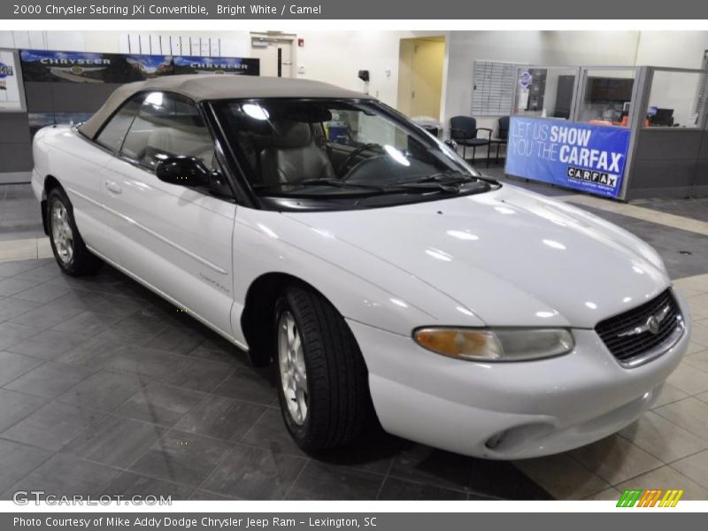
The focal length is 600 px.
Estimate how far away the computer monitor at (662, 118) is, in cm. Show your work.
Endpoints: (650, 118), (674, 118)
Actual size ~ 30.8 cm
Size in the image = 674 - 650 = 24 px
Distance = focal length * actual size / size in the image = 600 * 30.8 / 24 = 770.0 cm
